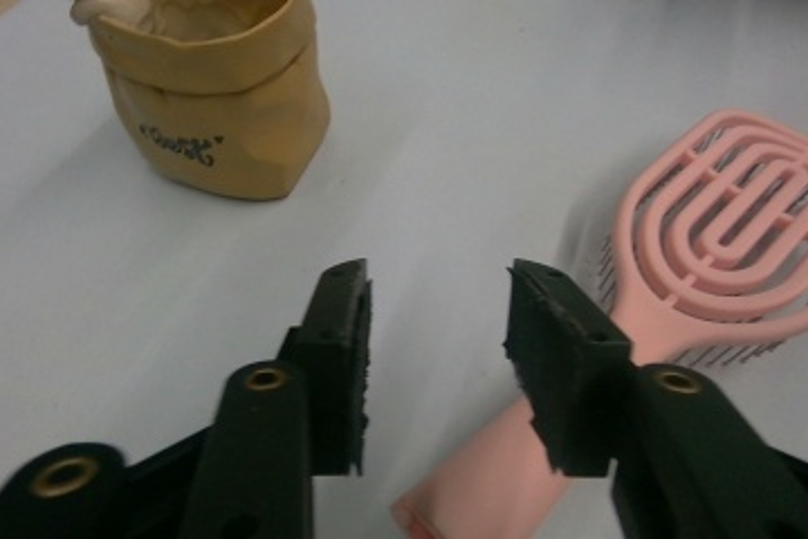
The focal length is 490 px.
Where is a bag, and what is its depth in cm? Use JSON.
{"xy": [209, 61], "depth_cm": 15.1}
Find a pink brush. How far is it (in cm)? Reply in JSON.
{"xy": [741, 245], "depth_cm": 16.1}
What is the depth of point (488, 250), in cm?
20.1
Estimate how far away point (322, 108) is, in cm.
20.8
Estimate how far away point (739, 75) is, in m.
0.261
